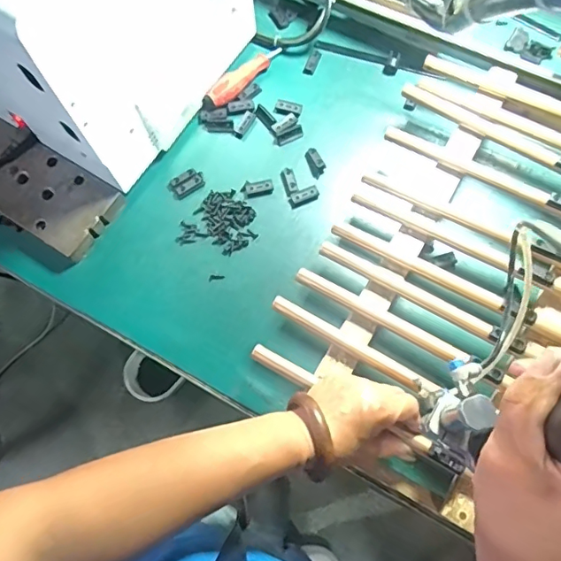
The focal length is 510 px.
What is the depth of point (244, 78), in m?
0.67
